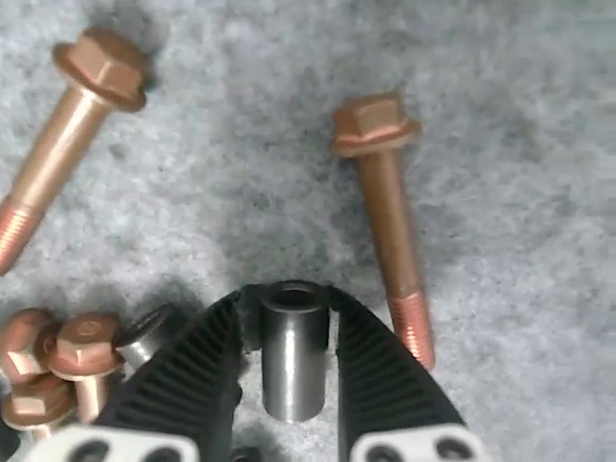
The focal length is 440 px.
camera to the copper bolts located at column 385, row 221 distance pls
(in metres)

~0.098 metres.

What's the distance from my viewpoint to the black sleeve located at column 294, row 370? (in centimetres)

~10.5 centimetres.

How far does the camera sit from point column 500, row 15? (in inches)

~3.5 inches.

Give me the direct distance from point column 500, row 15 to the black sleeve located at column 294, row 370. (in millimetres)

~89 millimetres.

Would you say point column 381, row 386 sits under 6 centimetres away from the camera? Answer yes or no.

No.

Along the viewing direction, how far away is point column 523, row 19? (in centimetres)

~8.9 centimetres.

